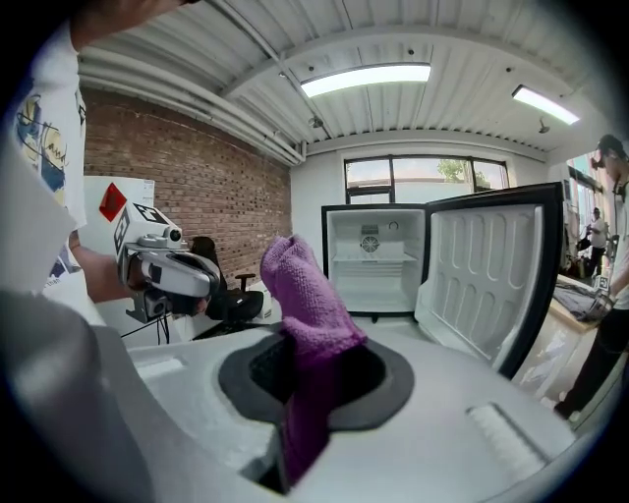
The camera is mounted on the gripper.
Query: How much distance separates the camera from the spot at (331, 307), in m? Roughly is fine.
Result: about 0.08 meters
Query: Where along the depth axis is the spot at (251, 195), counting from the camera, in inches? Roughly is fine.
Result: about 77 inches
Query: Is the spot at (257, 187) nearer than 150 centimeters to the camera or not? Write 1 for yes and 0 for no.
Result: 0
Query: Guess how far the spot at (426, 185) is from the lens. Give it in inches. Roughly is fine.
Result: about 88 inches
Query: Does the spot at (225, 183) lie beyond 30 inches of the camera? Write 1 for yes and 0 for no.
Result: 1
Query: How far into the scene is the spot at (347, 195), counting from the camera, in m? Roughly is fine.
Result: about 2.67 meters
